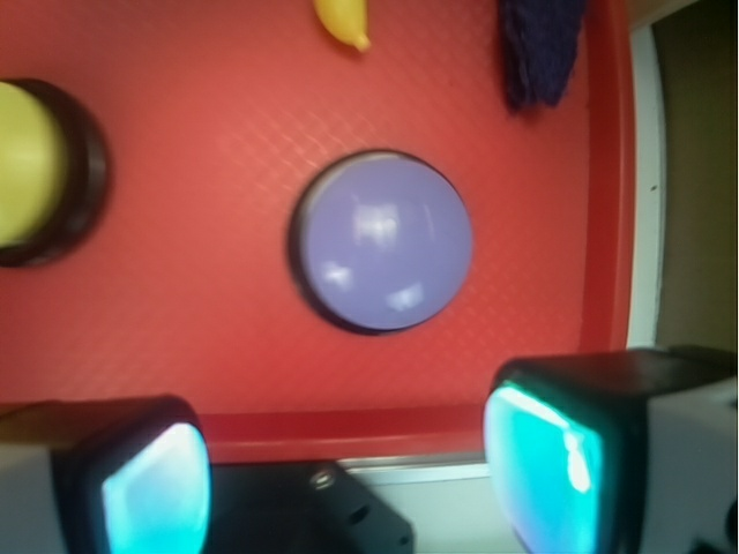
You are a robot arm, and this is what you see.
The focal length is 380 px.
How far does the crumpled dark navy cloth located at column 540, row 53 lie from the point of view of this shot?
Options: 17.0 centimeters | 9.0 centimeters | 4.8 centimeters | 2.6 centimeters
17.0 centimeters
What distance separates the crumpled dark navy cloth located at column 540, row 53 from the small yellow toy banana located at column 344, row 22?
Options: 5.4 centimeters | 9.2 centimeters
9.2 centimeters
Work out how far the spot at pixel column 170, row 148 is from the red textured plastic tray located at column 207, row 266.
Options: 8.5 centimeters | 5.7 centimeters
5.7 centimeters
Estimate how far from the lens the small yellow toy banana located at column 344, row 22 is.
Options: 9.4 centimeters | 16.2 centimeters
16.2 centimeters
